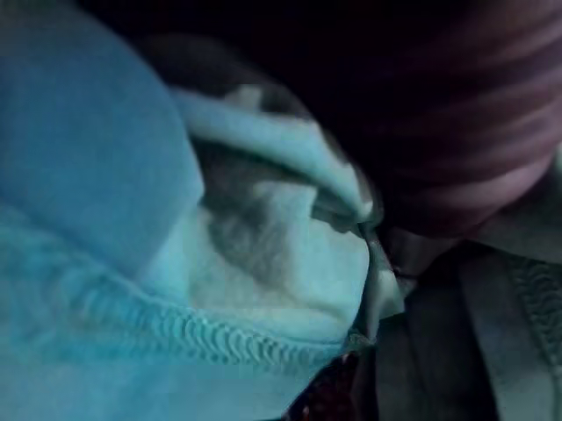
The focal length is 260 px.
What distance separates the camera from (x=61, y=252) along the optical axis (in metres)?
0.073

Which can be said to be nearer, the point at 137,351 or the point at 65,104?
the point at 65,104

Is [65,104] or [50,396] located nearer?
[65,104]

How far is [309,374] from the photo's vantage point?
74 millimetres

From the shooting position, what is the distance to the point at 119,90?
0.078 metres

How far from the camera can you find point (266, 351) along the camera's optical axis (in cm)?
6.3

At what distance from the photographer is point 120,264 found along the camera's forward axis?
79 millimetres

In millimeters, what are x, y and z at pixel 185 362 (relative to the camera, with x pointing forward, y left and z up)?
(93, 35, -50)

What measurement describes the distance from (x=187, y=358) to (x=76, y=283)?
0.041 meters

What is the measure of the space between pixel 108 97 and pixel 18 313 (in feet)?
0.205

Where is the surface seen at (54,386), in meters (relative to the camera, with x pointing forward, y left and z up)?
(0.075, 0.066, -0.047)

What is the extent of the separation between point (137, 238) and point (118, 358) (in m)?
0.040

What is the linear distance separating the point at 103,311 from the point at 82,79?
0.210ft

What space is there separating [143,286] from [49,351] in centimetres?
2.8

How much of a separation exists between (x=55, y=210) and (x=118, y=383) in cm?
5.8

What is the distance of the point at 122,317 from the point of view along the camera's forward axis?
81mm

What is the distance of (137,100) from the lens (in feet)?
0.269

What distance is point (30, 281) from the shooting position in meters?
0.069

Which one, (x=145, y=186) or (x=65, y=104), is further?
(x=145, y=186)

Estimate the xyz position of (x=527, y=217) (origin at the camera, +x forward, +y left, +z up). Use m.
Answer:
(0.087, -0.079, 0.001)

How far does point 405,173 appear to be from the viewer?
0.225 feet
